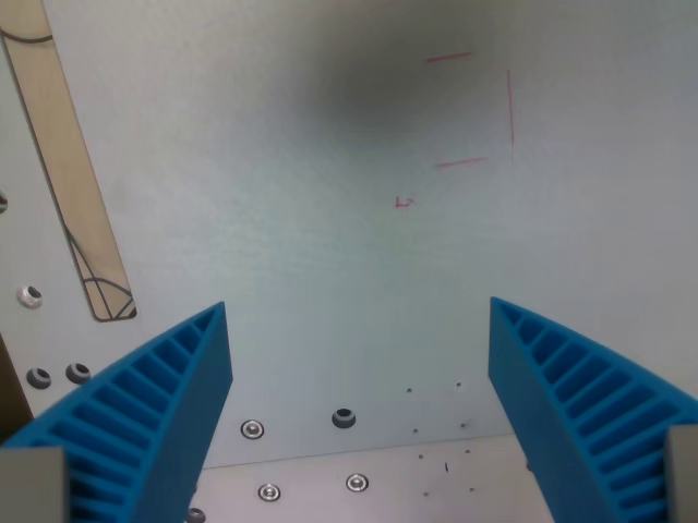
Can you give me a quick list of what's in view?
Gripper fingers, pale surface, tan strip, dark wire, holes, metal fittings, red marks
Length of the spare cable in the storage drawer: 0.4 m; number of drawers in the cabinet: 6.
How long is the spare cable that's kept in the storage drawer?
0.4 m
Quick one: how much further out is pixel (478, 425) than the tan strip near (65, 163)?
roughly 0.114 meters
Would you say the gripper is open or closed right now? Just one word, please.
Open
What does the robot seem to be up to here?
No clear task is going on, as the gripper is just held over a mostly bare surface.
